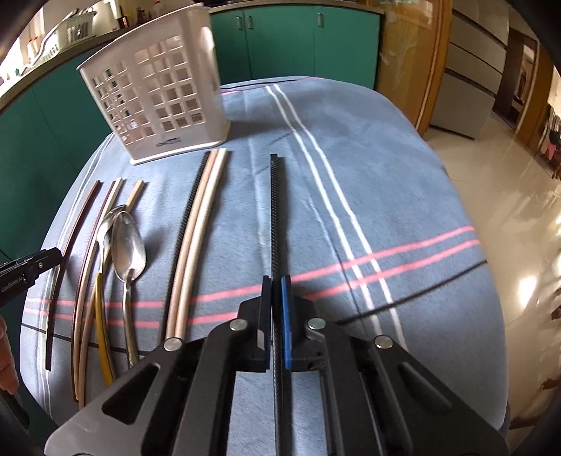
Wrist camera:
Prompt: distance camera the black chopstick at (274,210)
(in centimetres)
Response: 16.2

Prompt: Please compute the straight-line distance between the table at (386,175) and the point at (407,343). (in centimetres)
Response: 14.4

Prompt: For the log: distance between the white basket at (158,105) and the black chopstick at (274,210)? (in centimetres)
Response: 16.2

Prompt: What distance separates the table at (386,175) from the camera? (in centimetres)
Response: 17.9

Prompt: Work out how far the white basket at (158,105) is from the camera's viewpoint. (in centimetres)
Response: 16.8

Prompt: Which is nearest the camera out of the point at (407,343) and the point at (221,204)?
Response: point at (407,343)

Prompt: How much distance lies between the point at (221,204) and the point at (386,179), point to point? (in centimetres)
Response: 14.8

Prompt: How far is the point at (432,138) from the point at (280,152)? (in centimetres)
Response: 148.8

